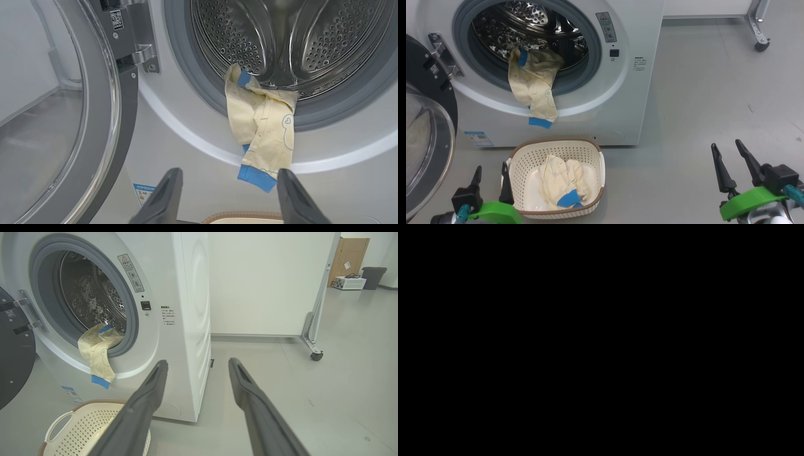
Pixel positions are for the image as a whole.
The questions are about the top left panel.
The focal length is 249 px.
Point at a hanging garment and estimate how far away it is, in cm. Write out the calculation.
Position in the image: (263, 125)
Edges: (230, 125), (294, 131)
Span in the image = √((294 - 230)² + (131 - 125)²) = 64 px
True span ≈ 10.0 cm
Distance = focal length × true span / span in the image = 249 × 10.0 / 64 = 38.9 cm
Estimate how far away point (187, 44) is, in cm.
34.5
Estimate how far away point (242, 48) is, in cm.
45.6
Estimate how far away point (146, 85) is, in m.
0.378
